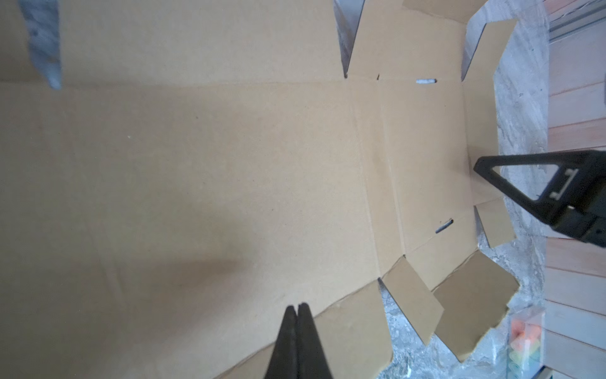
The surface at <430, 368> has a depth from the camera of 8.7 inches.
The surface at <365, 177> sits 6.5 inches from the camera.
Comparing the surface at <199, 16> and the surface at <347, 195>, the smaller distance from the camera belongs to the surface at <199, 16>.
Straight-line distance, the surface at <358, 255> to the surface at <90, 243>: 6.0 inches.
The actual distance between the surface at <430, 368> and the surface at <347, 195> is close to 8.2 inches.
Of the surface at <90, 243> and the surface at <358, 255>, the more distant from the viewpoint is the surface at <358, 255>.
